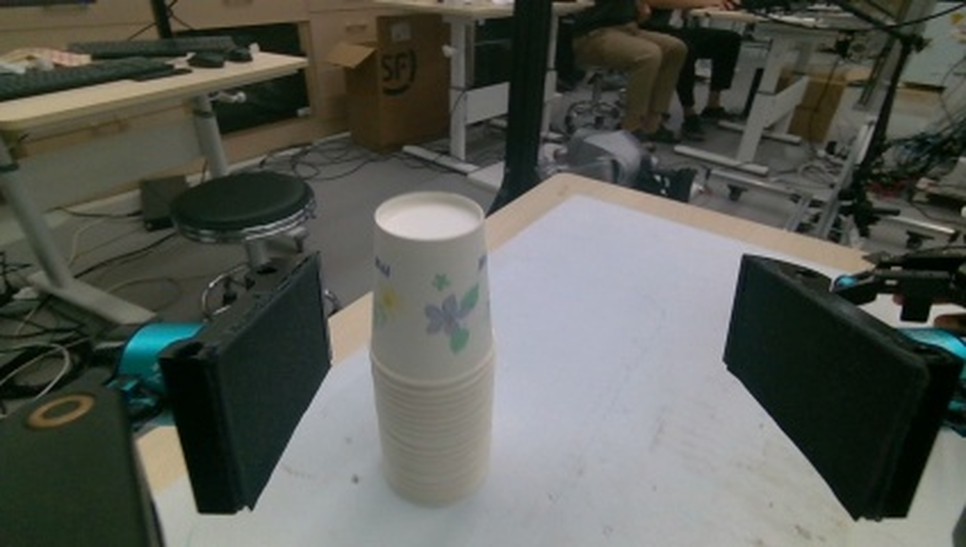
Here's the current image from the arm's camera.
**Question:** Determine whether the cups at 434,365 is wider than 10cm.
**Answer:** No

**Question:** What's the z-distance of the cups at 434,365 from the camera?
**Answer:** Approx. 25cm

